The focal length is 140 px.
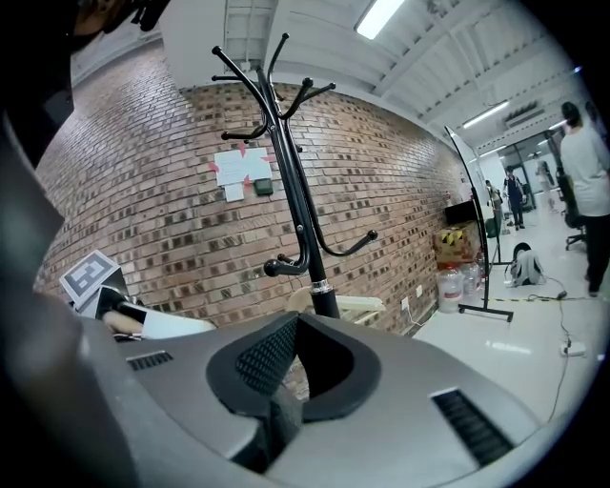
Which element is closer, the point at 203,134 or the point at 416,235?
the point at 203,134

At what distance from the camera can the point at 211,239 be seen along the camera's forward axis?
23.55 inches

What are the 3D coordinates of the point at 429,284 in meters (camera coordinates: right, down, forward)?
(1.207, 0.404, 1.100)

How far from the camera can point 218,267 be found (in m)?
0.599

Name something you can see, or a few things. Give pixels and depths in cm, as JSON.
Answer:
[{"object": "coat rack", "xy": [291, 191], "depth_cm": 26.3}]

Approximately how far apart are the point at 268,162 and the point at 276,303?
74.1 centimetres

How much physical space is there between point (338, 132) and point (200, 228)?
1.102 m

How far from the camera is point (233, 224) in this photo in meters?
0.637

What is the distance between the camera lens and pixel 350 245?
0.828 meters

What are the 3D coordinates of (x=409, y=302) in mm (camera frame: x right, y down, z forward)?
(865, 494, 979)

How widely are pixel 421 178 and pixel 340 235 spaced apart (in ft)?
4.329

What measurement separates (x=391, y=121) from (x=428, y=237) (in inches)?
53.49

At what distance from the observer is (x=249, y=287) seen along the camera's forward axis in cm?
63.3

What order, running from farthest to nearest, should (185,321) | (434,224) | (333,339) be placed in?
(434,224)
(185,321)
(333,339)

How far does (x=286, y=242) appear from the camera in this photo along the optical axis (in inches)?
27.94

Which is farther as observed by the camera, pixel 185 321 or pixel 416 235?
pixel 416 235

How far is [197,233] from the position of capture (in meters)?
0.579

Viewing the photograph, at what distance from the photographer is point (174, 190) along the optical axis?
0.552 metres
